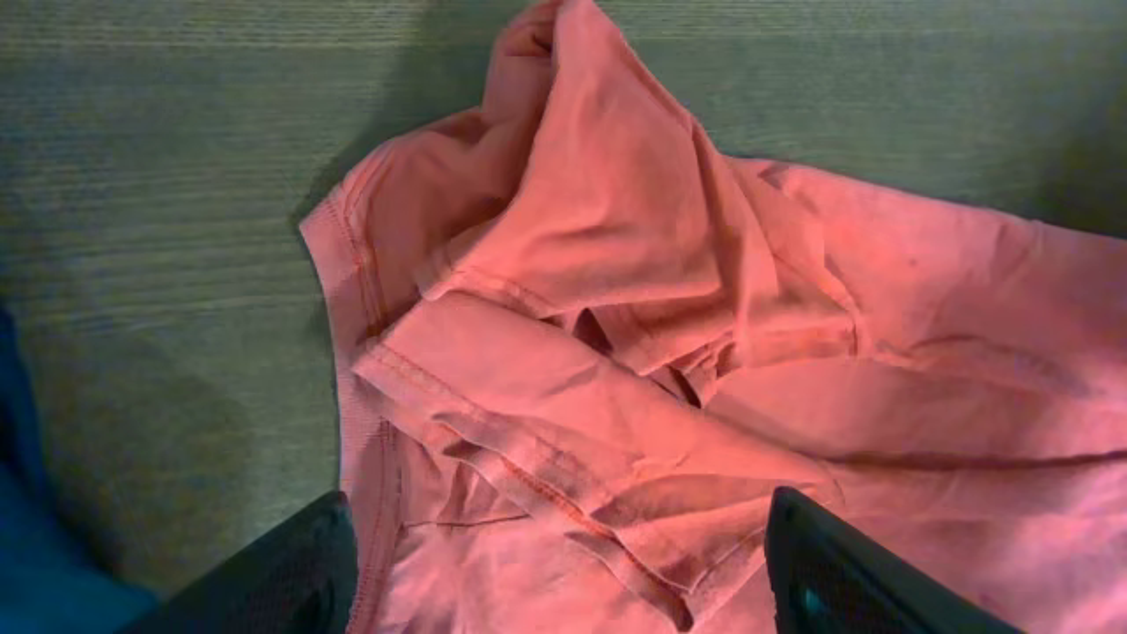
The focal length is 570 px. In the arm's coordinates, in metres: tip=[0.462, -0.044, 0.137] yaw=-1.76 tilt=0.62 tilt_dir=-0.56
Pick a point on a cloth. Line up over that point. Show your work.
Cloth: at (662, 326)
Going straight down, the gripper lands at: (477, 441)
Error right in the picture ≈ 0.074 m
Error up in the picture ≈ 0.047 m
Picture right, in the arm's axes = (cos(yaw), sin(yaw)) = (cos(-1.76), sin(-1.76)) = (-0.188, -0.982)
Picture up, in the arm's axes = (-sin(yaw), cos(yaw)) = (0.982, -0.188)
Move = error right × picture right + error up × picture up = 0.074 × (-0.188, -0.982) + 0.047 × (0.982, -0.188) = (0.032, -0.082) m
New position = tip + move = (0.462, -0.044) + (0.032, -0.082) = (0.494, -0.126) m
Distance to move = √(0.032² + (-0.082)²) = 0.088 m
Lined up to begin with (within 0.02 m)? 0.088 ≥ 0.02, so no
